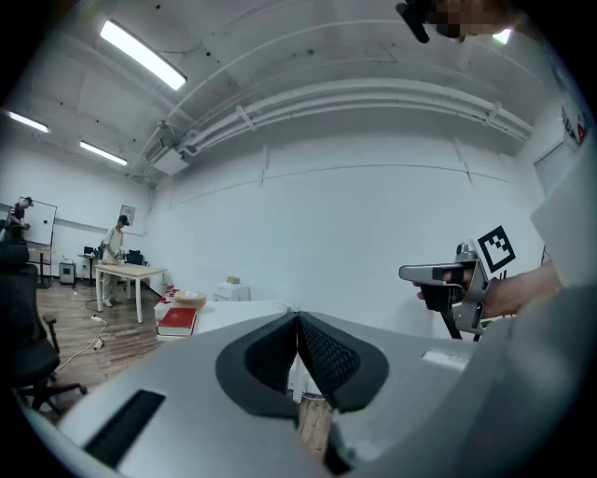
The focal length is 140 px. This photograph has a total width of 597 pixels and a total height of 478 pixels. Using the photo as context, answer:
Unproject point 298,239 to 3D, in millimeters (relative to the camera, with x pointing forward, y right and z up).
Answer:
(1481, -19, -5)

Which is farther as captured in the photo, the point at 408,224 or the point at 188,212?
the point at 188,212

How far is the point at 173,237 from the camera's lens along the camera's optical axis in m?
2.40

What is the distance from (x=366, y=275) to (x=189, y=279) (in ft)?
8.68

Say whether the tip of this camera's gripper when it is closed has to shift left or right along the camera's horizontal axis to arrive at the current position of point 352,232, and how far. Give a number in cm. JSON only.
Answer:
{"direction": "right", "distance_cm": 49.7}

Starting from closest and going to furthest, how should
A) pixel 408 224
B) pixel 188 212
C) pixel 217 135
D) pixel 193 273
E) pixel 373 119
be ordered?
pixel 408 224
pixel 373 119
pixel 217 135
pixel 193 273
pixel 188 212

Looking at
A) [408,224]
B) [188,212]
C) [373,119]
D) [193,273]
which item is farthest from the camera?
[188,212]

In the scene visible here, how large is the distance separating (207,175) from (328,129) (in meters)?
2.28

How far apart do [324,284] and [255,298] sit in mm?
832

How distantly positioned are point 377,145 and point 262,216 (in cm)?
162.9

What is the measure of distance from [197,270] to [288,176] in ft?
6.59

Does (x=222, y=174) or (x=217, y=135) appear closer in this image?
(x=217, y=135)

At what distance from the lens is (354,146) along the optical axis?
4.767 feet

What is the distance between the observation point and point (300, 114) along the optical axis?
1.34m

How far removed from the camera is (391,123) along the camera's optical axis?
4.354 ft

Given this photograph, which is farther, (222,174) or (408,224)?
(222,174)

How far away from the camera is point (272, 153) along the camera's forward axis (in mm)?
1845

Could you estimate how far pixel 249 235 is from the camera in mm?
1695

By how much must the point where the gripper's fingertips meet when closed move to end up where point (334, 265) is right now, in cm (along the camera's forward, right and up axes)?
(121.4, 32.5, -20.3)

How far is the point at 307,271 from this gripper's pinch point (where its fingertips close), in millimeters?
1321

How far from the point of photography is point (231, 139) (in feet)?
7.42

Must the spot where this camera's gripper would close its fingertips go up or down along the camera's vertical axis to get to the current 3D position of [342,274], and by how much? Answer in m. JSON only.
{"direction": "down", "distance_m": 0.280}

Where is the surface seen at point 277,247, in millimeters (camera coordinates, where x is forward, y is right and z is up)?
(1545, -247, -98)

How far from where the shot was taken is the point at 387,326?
3.535 ft

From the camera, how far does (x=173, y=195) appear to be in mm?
2704

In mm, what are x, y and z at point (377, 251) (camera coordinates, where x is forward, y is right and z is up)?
(1215, 722, -117)

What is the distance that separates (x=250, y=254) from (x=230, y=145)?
216.7cm
